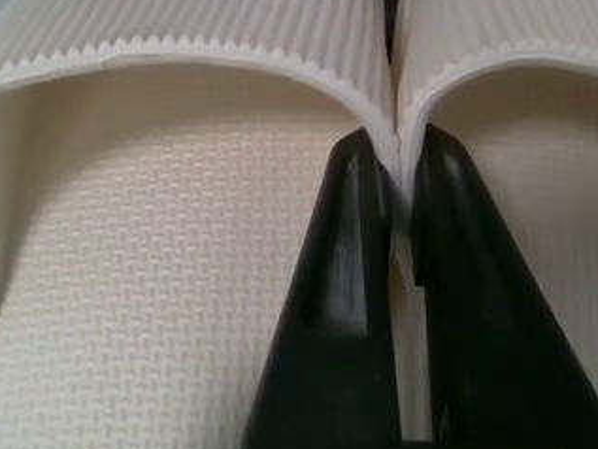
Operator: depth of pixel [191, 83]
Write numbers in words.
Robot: Twenty-four centimetres
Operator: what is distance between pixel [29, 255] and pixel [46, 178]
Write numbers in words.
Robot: Three centimetres
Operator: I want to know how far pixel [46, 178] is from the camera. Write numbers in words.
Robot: Twenty-four centimetres
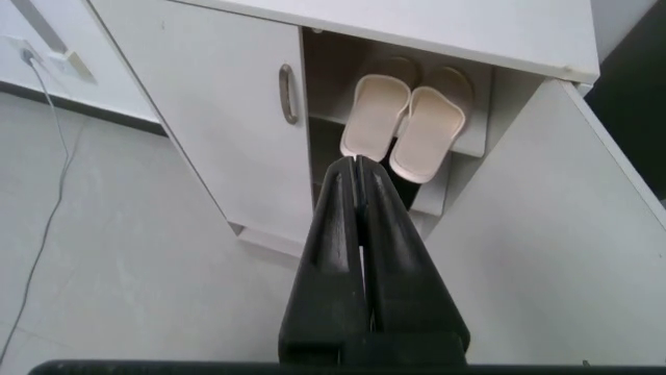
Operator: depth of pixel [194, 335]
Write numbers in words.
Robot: Ninety-nine centimetres
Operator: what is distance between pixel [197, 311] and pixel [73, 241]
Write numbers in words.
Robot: Fifty-four centimetres
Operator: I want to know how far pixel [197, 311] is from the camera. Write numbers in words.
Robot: One hundred two centimetres
